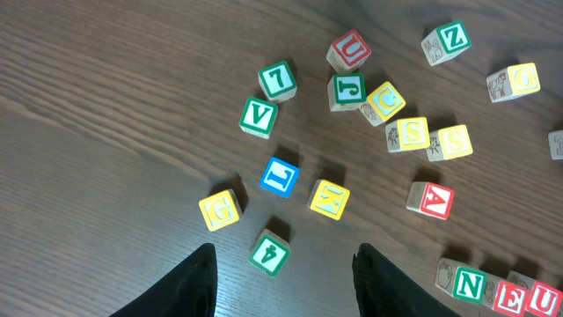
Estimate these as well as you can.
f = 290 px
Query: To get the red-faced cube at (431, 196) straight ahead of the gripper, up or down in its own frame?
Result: Down.
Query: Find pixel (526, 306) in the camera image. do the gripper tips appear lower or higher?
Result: Higher.
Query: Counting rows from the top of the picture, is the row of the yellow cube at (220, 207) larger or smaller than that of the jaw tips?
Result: Smaller.
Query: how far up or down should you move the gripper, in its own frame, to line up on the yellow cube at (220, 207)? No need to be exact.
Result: 3 inches down.
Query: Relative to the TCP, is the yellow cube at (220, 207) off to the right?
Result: Nope.
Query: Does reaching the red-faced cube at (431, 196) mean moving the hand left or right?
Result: Right.
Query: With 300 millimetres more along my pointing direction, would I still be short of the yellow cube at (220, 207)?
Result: Nope.
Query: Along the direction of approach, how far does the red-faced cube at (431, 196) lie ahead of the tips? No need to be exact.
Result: 6 inches.
